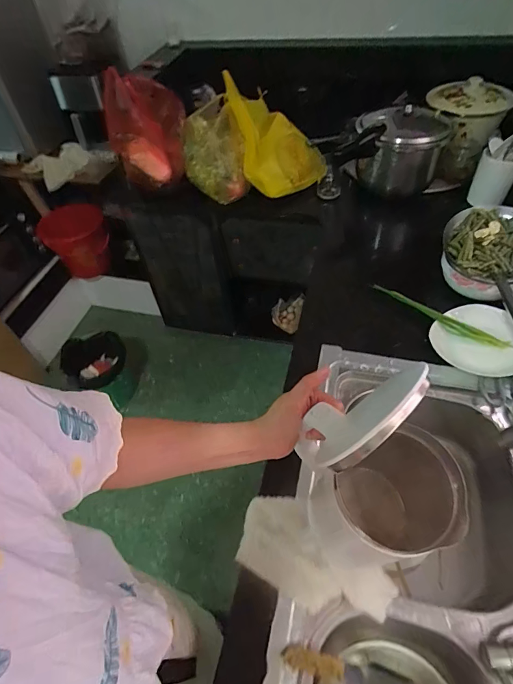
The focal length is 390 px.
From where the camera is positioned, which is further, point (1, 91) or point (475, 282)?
point (1, 91)

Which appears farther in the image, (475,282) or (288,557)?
(475,282)

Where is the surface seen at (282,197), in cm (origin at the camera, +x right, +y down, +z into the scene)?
(8.3, -46.6, 125.3)

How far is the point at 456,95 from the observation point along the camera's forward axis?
1.24 meters

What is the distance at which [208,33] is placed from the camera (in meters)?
1.29

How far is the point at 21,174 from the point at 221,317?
1006 mm

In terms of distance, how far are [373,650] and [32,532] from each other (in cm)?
67.2

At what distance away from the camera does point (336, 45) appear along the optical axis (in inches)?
51.88

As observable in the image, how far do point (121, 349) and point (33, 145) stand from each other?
927 millimetres

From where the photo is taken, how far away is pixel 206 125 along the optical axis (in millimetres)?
1226

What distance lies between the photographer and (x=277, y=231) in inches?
53.55

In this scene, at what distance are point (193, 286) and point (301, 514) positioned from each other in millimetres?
1271

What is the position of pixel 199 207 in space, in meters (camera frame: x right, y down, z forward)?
(-0.191, -0.449, 1.299)

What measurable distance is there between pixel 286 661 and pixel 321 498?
0.710ft

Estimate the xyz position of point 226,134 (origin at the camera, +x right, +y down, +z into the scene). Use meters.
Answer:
(-0.094, -0.640, 1.197)

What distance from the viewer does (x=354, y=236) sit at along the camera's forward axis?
137.5cm

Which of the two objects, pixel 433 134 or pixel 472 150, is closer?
pixel 433 134

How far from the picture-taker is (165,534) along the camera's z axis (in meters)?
1.34

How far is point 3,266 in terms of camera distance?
5.730 feet

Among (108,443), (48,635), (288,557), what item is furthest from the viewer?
(288,557)

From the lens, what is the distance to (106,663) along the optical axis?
261 millimetres

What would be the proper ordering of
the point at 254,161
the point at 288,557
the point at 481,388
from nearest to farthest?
the point at 288,557
the point at 481,388
the point at 254,161

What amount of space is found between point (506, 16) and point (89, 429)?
5.842 feet
